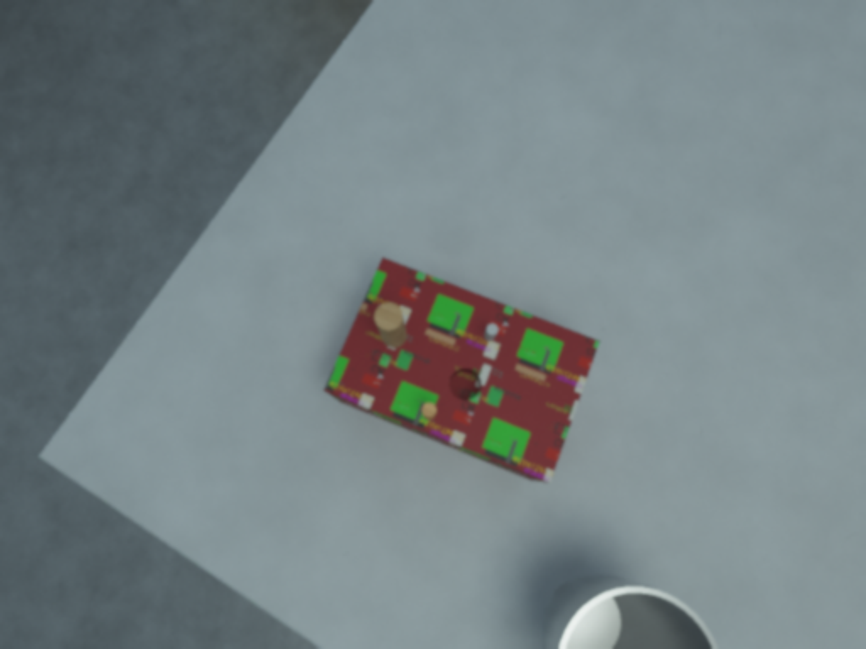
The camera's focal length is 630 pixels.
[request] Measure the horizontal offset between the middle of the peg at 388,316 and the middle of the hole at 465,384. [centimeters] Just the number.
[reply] 5
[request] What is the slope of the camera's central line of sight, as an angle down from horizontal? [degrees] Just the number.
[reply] 77
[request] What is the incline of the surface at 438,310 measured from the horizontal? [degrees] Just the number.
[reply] 0
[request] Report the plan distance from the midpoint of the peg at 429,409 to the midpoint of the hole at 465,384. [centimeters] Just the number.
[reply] 3
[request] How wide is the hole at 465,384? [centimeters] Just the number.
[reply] 2
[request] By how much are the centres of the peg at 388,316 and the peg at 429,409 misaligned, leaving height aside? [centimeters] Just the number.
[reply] 5
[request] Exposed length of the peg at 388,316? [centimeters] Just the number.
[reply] 5
